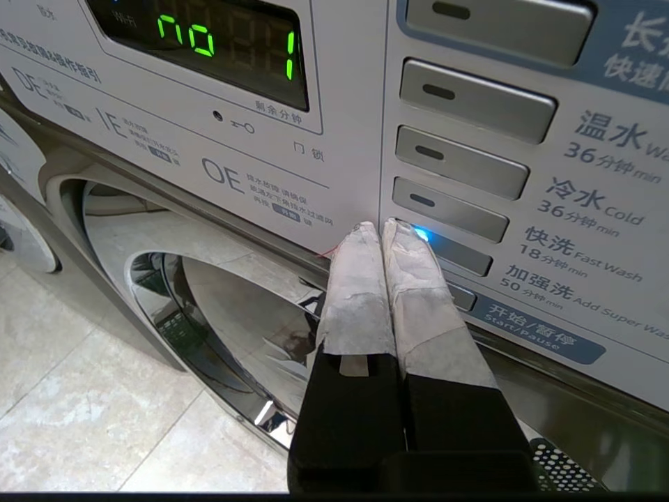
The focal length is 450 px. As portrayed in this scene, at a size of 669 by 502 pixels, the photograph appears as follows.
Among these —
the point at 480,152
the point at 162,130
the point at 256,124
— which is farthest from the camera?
the point at 162,130

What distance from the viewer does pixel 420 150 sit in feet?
0.379

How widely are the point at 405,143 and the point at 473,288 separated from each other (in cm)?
5.5

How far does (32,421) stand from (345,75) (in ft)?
4.025

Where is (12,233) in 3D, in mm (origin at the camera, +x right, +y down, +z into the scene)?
(-494, -27, 697)

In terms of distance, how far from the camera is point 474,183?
0.115 metres

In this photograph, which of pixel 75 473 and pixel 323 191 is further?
pixel 75 473

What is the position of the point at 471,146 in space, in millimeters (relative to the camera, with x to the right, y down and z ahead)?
(33, -25, 107)

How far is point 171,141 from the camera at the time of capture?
17.2 centimetres

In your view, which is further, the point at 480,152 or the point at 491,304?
the point at 491,304

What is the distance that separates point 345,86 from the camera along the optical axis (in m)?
0.114

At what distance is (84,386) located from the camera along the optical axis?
1071 millimetres

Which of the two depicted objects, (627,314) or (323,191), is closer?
(627,314)

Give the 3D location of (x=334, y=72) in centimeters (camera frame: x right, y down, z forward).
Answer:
(0.0, -4.5, 11.3)

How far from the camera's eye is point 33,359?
44.13 inches

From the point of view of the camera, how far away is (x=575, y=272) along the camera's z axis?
11.8 centimetres

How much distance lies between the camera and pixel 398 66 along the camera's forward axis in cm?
10.5

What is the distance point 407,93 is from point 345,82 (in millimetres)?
16

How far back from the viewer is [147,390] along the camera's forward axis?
105.7cm

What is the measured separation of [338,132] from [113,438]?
109.4 cm

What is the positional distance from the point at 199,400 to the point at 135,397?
15.4cm

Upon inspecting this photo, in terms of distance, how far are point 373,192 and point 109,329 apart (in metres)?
1.116

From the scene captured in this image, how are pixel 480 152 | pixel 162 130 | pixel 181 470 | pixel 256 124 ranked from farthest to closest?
pixel 181 470, pixel 162 130, pixel 256 124, pixel 480 152
